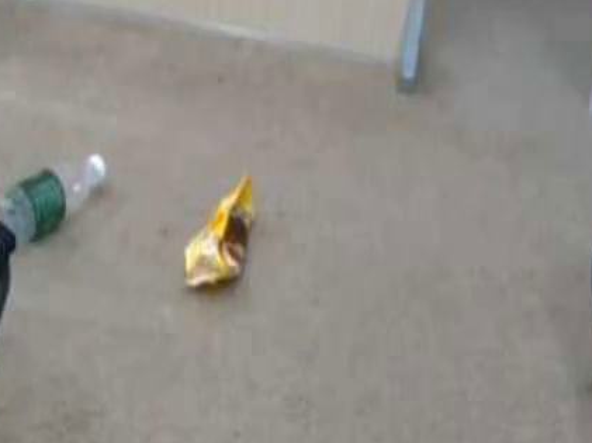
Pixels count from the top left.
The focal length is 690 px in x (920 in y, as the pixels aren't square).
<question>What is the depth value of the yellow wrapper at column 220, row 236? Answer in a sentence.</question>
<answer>In this image, the depth of the yellow wrapper at column 220, row 236 is roughly 91.4cm.</answer>
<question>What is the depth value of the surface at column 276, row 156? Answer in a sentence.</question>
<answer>In this image, the depth of the surface at column 276, row 156 is roughly 114.0cm.</answer>
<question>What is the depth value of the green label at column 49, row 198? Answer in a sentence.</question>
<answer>In this image, the depth of the green label at column 49, row 198 is roughly 87.8cm.</answer>
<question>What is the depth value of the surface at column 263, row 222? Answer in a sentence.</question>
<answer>In this image, the depth of the surface at column 263, row 222 is roughly 98.9cm.</answer>
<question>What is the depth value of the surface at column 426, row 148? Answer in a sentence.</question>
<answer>In this image, the depth of the surface at column 426, row 148 is roughly 123.7cm.</answer>
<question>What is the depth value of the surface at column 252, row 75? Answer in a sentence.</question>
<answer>In this image, the depth of the surface at column 252, row 75 is roughly 137.9cm.</answer>
